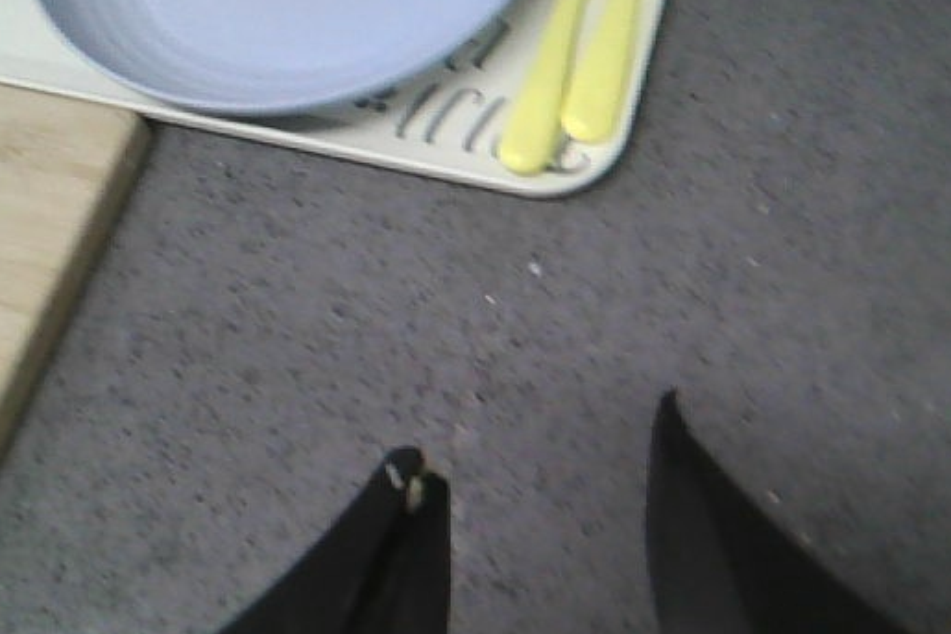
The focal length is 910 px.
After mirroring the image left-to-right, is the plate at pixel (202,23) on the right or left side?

right

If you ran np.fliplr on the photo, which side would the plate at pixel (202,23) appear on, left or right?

right

